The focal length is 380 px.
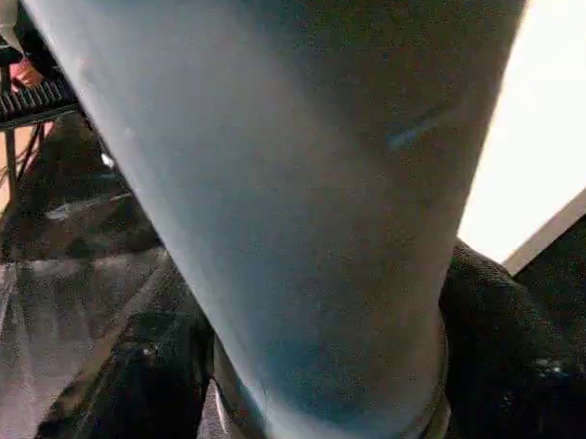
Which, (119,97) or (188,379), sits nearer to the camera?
(119,97)

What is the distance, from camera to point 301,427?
0.247ft

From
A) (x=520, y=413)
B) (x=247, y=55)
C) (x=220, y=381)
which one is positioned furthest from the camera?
(x=220, y=381)

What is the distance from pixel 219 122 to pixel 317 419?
0.06 meters

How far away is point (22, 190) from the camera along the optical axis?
220 mm

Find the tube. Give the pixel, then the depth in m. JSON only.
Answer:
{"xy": [303, 199], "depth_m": 0.045}

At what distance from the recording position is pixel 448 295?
0.08 meters

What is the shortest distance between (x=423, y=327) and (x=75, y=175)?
0.23 metres

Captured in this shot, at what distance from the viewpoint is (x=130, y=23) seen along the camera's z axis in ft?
0.12

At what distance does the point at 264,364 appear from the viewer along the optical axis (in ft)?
0.22

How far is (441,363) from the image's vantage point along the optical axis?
76mm

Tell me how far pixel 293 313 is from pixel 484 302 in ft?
0.13

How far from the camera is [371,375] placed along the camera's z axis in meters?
0.07

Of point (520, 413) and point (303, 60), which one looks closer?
point (303, 60)

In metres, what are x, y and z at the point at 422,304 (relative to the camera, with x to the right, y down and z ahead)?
(0.021, 0.014, 0.062)

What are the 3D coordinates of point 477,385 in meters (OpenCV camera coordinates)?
(0.034, 0.031, 0.068)

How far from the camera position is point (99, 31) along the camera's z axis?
37 millimetres
